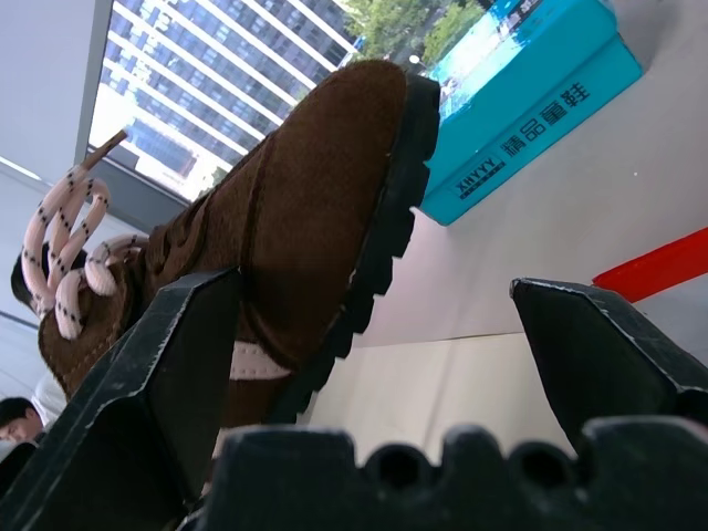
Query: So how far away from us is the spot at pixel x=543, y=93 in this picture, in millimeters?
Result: The spot at pixel x=543, y=93 sits about 343 mm away.
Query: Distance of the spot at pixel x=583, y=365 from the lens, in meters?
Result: It's 0.08 m away.
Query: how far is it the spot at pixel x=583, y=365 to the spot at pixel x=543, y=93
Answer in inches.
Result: Close to 13 in.
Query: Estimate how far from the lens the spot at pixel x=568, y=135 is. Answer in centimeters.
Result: Roughly 37 cm.
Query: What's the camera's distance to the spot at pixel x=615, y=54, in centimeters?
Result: Approximately 32 cm.
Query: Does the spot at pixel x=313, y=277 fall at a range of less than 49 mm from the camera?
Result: No.
